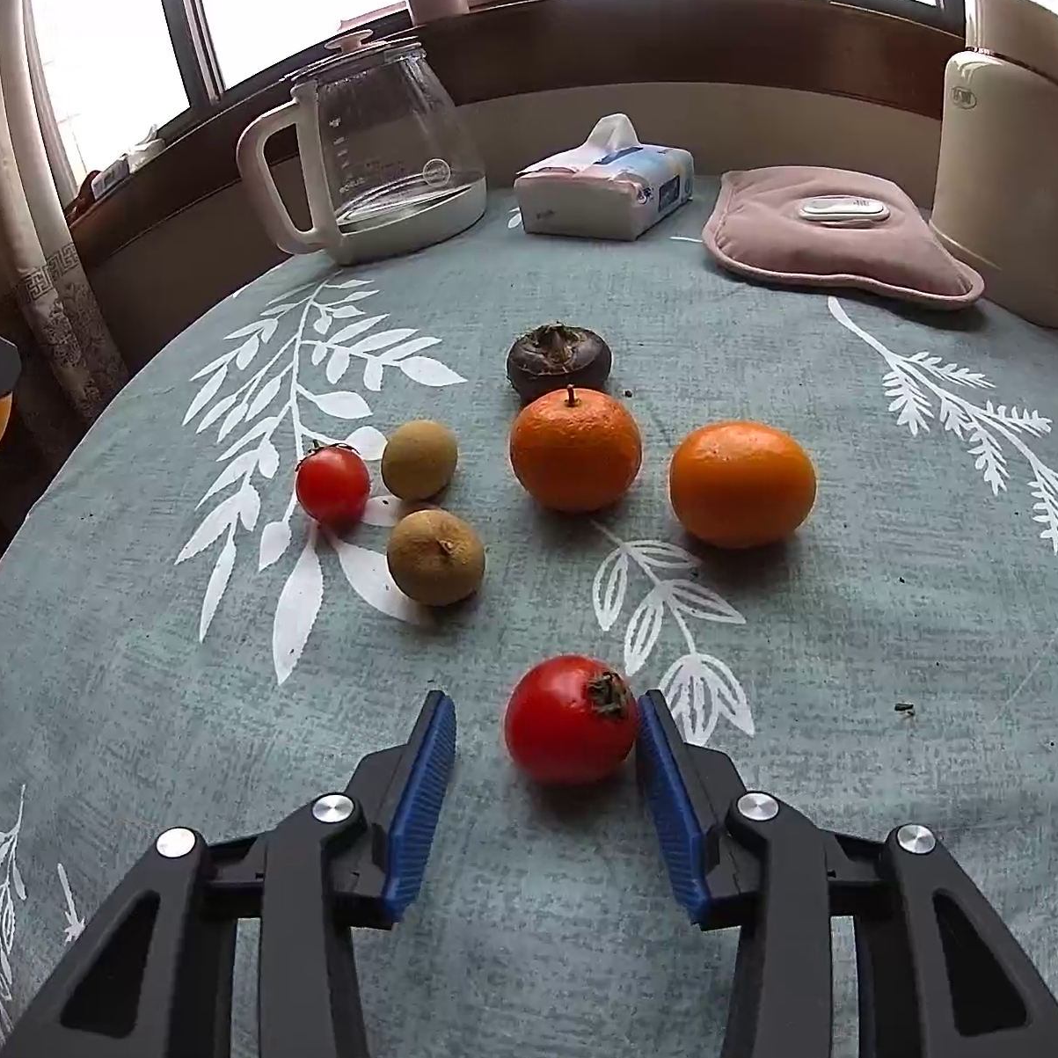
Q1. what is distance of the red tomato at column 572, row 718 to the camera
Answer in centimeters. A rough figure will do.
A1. 10 centimeters

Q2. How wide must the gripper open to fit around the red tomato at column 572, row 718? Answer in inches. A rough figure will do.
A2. 1 inch

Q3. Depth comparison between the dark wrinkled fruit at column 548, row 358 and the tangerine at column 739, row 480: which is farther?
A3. The dark wrinkled fruit

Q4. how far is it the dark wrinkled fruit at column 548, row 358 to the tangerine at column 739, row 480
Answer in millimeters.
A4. 97 millimeters

